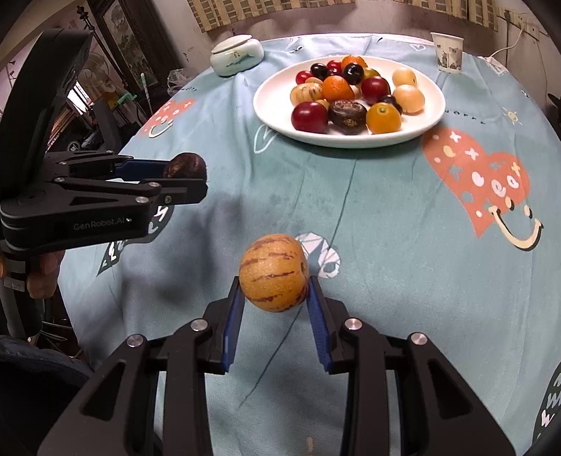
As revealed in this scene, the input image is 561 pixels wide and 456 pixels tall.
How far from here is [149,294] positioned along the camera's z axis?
0.627ft

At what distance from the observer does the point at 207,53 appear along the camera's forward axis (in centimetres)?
109.8

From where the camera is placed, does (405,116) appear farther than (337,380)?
Yes

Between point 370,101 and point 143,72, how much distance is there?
1766mm

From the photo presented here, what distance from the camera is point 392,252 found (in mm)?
154

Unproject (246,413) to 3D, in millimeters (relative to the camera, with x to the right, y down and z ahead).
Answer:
(-24, 135, 119)

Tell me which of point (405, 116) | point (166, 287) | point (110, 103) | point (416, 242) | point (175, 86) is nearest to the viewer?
point (416, 242)

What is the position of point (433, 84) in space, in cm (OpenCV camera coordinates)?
(20.6, -19.2, 19.8)

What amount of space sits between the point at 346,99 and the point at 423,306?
0.23 m

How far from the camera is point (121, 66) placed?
1097 millimetres

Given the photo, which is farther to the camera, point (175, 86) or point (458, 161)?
point (175, 86)

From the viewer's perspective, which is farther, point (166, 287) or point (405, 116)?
point (405, 116)

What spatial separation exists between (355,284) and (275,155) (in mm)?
159

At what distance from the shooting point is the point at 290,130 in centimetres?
20.2

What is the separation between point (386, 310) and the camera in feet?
0.44

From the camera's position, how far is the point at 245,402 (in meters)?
0.12

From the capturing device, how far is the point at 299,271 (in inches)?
4.03

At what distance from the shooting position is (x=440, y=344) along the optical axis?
10.9 cm

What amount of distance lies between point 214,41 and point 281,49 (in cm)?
97.5

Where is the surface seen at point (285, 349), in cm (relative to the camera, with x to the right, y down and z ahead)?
(0.4, 8.5, 14.0)

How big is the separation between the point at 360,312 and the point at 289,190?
0.12 metres

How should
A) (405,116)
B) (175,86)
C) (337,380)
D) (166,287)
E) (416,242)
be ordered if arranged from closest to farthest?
(337,380) < (416,242) < (166,287) < (405,116) < (175,86)

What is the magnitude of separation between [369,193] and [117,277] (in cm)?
29.5
